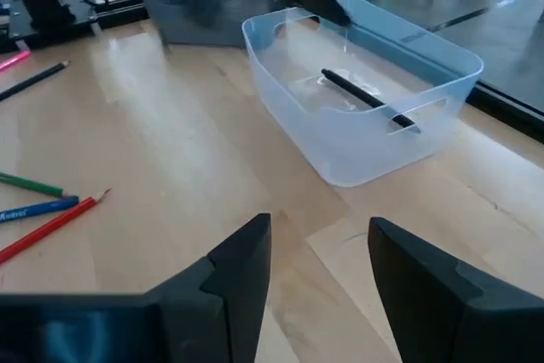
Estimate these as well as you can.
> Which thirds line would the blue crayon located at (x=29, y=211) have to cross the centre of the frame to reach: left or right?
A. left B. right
B.
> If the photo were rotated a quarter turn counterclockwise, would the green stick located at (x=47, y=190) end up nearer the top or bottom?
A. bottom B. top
A.
